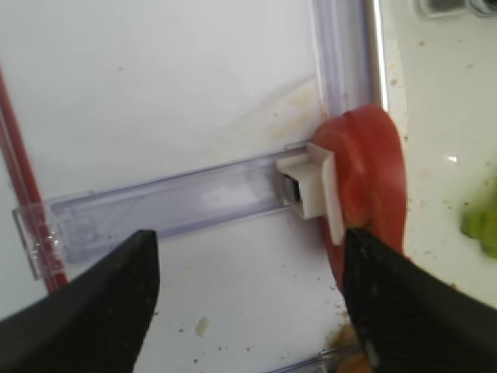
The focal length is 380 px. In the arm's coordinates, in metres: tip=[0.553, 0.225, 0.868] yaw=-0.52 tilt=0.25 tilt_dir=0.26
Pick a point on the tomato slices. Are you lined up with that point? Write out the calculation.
Tomato slices: pixel (373, 179)
Going straight down, the gripper lands at: (219, 185)
Offset right in the picture ≈ 0.057 m
Offset up in the picture ≈ 0.015 m
Picture right, in the arm's axes = (cos(yaw), sin(yaw)) = (cos(-0.52), sin(-0.52)) = (0.868, -0.497)
Picture up, in the arm's axes = (-sin(yaw), cos(yaw)) = (0.497, 0.868)
Move = offset right × picture right + offset up × picture up = 0.057 × (0.868, -0.497) + 0.015 × (0.497, 0.868) = (0.057, -0.015) m
Goal = tip + move = (0.553, 0.225) + (0.057, -0.015) = (0.610, 0.210) m
Length of the move = √(0.057² + (-0.015)²) = 0.059 m
Lined up (within 0.02 m)? 0.059 ≥ 0.02, so no
